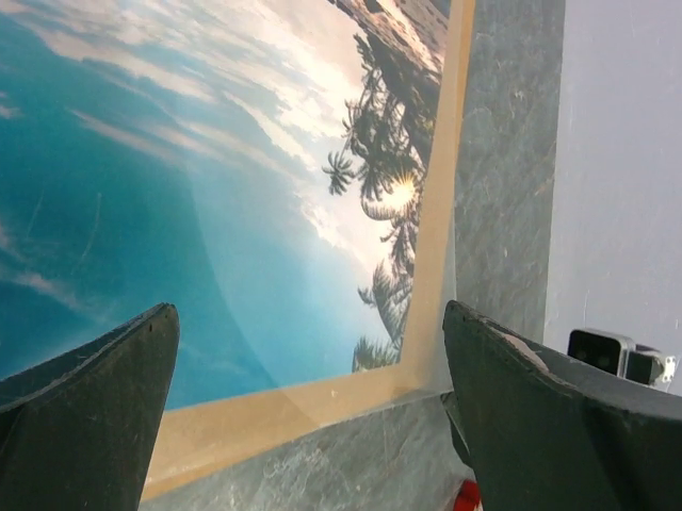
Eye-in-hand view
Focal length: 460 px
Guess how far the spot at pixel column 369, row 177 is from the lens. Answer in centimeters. 26.3 centimeters.
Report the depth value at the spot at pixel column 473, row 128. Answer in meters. 0.371 meters.
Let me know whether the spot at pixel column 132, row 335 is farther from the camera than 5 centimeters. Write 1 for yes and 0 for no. 1
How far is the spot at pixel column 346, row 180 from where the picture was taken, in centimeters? 24.7 centimeters.
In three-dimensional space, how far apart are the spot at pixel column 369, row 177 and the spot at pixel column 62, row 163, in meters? 0.162 meters.
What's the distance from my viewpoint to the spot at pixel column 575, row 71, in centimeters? 54.3 centimeters.
